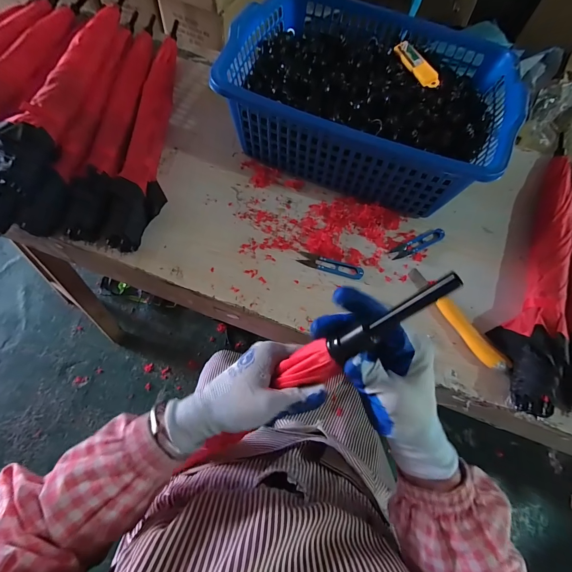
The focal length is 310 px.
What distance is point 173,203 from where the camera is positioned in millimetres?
566

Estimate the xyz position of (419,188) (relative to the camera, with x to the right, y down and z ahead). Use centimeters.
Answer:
(22.1, -16.2, 51.3)

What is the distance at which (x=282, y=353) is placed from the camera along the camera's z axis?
29.6 centimetres

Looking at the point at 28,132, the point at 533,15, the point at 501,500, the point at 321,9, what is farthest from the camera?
the point at 533,15

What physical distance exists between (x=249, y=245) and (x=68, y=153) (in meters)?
0.342

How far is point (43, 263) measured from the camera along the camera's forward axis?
2.838 feet

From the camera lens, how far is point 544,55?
1322 mm

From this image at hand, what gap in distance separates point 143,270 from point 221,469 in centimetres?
32.2

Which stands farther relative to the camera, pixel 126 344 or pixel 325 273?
pixel 126 344

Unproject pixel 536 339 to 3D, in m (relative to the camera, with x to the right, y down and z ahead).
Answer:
(0.363, 0.078, 0.449)

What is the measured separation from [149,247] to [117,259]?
0.054 metres

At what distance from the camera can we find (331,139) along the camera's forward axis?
1.594 ft

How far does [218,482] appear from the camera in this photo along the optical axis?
0.355 m

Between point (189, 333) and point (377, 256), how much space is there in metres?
0.880

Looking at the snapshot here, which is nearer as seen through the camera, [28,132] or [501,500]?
[501,500]

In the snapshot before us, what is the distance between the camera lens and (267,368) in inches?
11.19

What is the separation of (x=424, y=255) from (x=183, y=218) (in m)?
0.438

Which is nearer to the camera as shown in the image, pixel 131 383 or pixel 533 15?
pixel 131 383

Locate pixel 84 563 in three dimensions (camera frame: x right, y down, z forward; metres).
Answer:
(-0.164, 0.225, 0.251)

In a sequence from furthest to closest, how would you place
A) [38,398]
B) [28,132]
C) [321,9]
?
[38,398], [321,9], [28,132]

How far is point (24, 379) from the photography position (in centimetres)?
107.3

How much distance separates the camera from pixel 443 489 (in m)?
0.261

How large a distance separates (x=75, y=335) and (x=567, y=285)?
1.402m
